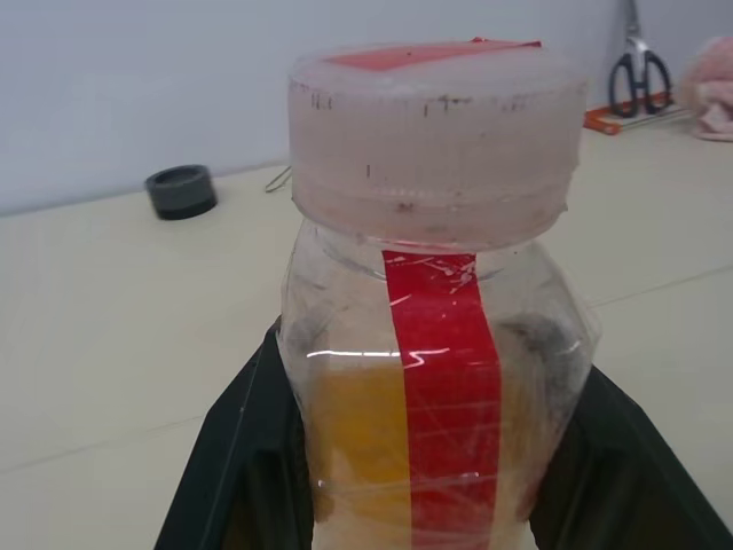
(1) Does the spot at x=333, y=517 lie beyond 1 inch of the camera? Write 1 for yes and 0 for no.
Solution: 1
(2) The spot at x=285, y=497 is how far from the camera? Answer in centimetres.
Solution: 6.4 centimetres.
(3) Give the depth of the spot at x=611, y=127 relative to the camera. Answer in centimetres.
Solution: 54.2 centimetres.
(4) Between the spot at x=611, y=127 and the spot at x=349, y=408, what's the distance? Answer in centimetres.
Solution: 59.8 centimetres.
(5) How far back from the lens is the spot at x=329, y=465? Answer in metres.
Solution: 0.066 metres.
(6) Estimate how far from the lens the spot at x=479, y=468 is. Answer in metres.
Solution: 0.063 metres.
